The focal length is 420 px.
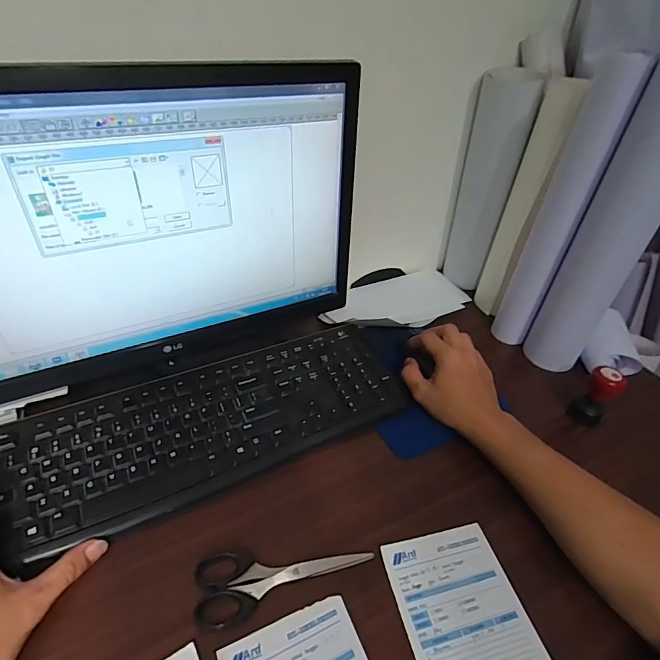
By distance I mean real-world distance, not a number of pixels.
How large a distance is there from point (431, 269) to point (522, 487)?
434 millimetres

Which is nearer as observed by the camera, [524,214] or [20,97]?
[20,97]

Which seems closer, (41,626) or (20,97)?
(20,97)

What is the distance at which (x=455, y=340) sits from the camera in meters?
0.527

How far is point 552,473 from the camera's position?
0.414 metres

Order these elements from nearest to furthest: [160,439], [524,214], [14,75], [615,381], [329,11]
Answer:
1. [14,75]
2. [160,439]
3. [615,381]
4. [524,214]
5. [329,11]

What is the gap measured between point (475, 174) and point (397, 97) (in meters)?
0.178

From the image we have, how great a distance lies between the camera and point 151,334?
0.447 meters

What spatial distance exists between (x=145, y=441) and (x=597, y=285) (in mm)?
560

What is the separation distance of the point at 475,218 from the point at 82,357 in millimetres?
574

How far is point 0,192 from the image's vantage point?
31.7 cm

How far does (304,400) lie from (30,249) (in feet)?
0.987

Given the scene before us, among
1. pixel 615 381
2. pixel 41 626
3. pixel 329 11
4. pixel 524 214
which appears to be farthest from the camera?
pixel 329 11

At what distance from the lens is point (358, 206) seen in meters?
0.801

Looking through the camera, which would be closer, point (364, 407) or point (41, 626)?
point (41, 626)

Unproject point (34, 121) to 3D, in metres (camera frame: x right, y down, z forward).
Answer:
(-0.212, -0.150, 0.304)

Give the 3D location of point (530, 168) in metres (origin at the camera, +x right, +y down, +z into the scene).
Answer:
(0.269, -0.215, 0.566)

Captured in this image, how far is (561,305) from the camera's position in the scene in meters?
0.567

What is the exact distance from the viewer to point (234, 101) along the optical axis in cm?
36.2

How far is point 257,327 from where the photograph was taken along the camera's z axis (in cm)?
60.2

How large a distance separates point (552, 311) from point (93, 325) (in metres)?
0.561

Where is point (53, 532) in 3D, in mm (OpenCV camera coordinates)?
(-242, 177, 370)

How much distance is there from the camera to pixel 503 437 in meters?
0.451
